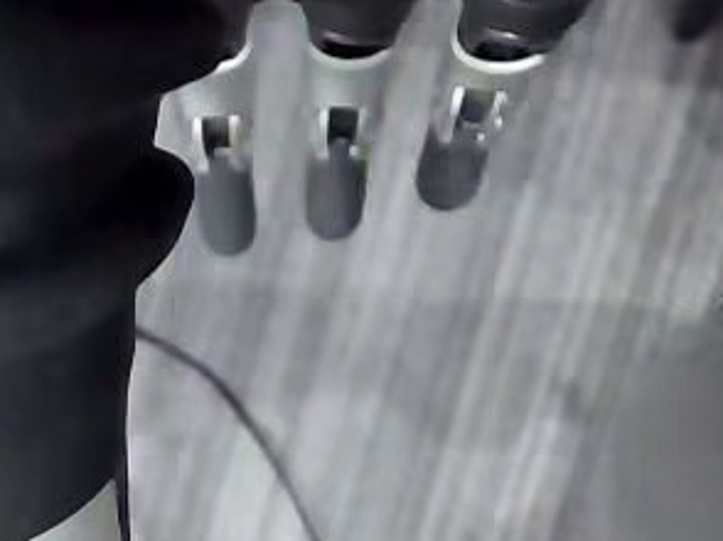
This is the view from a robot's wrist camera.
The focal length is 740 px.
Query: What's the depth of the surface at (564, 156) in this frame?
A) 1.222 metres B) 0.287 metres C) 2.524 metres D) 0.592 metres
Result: D
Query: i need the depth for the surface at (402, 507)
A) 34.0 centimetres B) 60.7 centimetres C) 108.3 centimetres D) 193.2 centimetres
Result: B
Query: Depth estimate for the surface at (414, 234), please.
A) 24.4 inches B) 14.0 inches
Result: A
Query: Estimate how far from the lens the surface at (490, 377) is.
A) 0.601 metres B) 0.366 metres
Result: A
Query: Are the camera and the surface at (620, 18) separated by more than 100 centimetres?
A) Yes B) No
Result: B
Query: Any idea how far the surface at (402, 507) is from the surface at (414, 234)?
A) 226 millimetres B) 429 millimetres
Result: A
